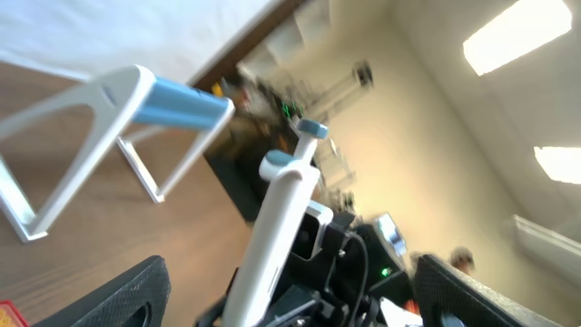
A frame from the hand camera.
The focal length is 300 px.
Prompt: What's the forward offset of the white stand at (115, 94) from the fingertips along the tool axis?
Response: 0.277 metres

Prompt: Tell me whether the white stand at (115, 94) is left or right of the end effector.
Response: left

